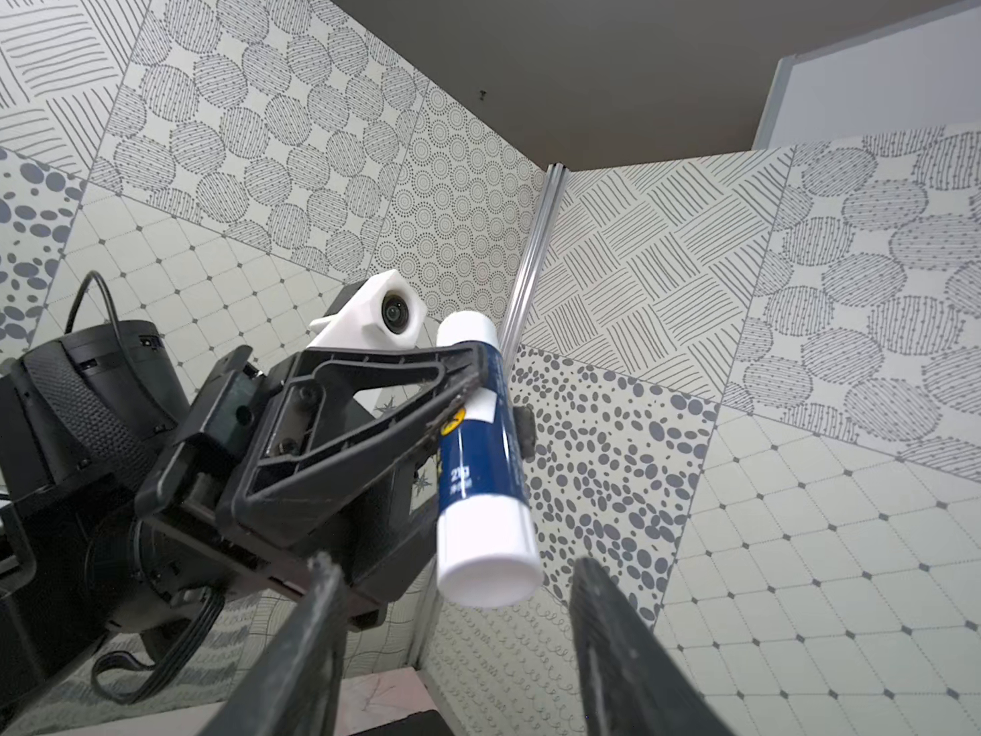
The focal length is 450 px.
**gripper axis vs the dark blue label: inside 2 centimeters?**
Yes.

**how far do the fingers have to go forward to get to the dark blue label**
~3 centimeters.

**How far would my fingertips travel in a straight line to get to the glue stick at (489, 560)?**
~1 centimeter.

